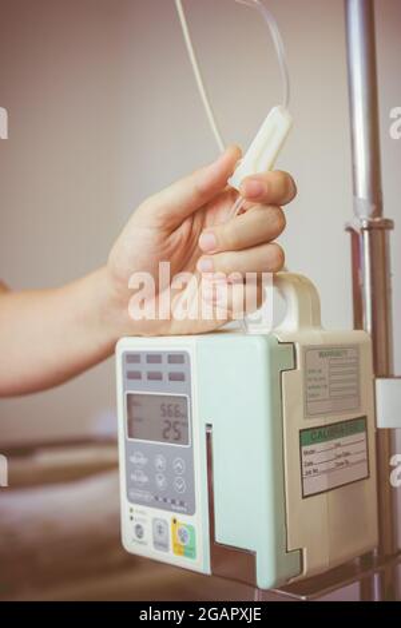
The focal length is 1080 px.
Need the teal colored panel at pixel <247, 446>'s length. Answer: 16.3 cm
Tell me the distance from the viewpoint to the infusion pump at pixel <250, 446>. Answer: 69.0 cm
